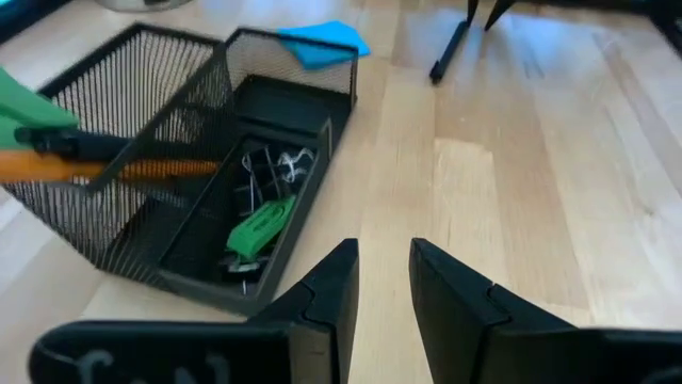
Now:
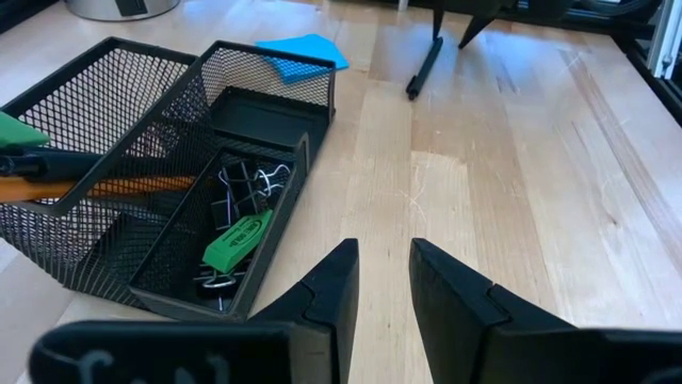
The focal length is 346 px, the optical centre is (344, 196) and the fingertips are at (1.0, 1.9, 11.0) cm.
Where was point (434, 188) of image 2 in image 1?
[458, 175]
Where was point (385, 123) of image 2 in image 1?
[408, 109]
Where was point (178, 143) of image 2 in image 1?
[203, 128]
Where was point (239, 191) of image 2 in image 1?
[263, 176]
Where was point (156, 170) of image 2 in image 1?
[182, 153]
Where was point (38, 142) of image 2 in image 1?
[70, 124]
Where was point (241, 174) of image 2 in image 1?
[265, 159]
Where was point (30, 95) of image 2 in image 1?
[62, 77]
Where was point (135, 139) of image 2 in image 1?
[161, 123]
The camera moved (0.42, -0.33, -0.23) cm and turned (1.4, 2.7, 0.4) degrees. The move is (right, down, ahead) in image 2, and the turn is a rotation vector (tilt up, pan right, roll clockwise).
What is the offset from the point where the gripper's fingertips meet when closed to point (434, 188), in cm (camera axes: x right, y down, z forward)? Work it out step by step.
Same point in image 1: (458, 175)
Lens distortion: small
Corrected for the turn = (458, 175) rotated by (-1.4, -2.7, -0.4) degrees = (440, 183)
Disparity in x = 440 − 434 = 6 px, too small to triangulate
Depth by eye ≈ 26.8 cm
Right of the camera = (x − centre x) × depth / focal length = (434 − 344) × 26.8 / 346 = 7.0 cm
Down from the camera = (y − centre y) × depth / focal length = (188 − 196) × 26.8 / 346 = -0.6 cm
Offset = (right, down, depth) − fingertips = (7.0, -0.6, 26.8) − (1.0, 1.9, 11.0) = (6.0, -2.5, 15.8) cm
Is that point where the fingertips would close? no
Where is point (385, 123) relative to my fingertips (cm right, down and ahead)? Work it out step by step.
Same point in image 1: (408, 109)
Lens distortion: small
Corrected for the turn = (408, 109) rotated by (-1.4, -2.7, -0.4) degrees = (390, 118)
Disparity in x = 390 − 385 = 5 px, too small to triangulate
Depth by eye ≈ 31.4 cm
Right of the camera = (x − centre x) × depth / focal length = (385 − 344) × 31.4 / 346 = 3.7 cm
Down from the camera = (y − centre y) × depth / focal length = (123 − 196) × 31.4 / 346 = -6.6 cm
Offset = (right, down, depth) − fingertips = (3.7, -6.6, 31.4) − (1.0, 1.9, 11.0) = (2.7, -8.5, 20.4) cm
Is that point where the fingertips would close? no
